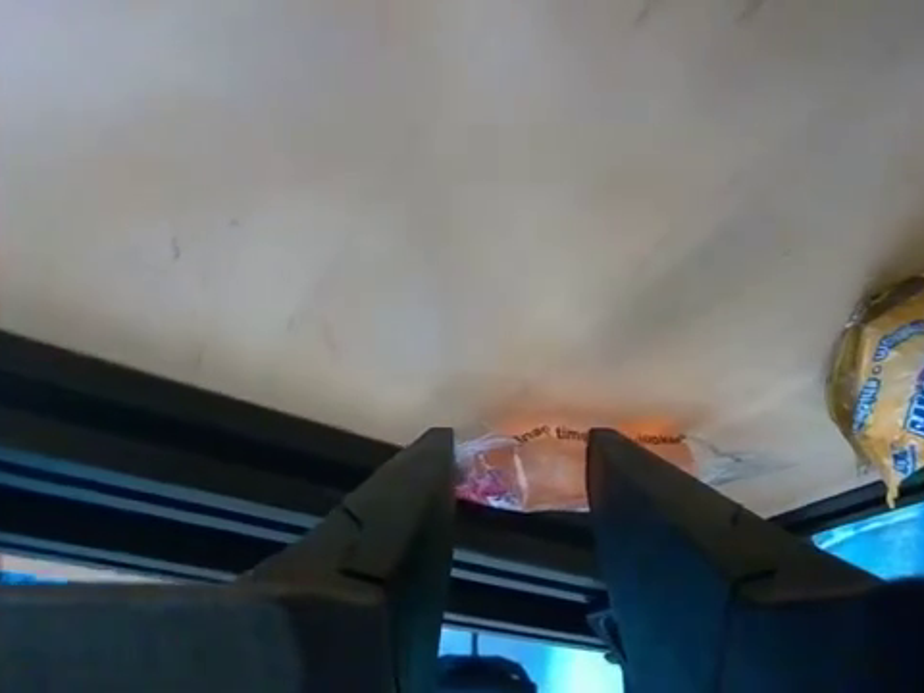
Q1. Distance between end-effector fingertips and the wrapped sweet @ [526, 468]? No need to be exact.
A1. 1 cm

